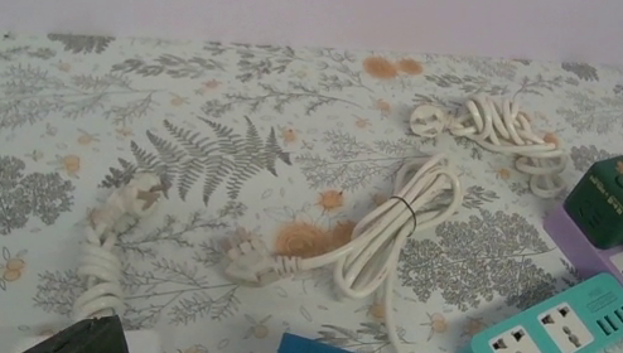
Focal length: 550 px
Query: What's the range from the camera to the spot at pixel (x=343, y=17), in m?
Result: 0.589
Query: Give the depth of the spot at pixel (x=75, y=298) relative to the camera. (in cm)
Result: 37.8
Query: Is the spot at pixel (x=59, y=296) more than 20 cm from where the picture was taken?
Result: yes
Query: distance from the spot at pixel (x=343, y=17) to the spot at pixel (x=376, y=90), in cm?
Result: 8.8
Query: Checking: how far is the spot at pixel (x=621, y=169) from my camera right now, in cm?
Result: 43.3
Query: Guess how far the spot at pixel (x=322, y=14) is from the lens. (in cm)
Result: 58.3
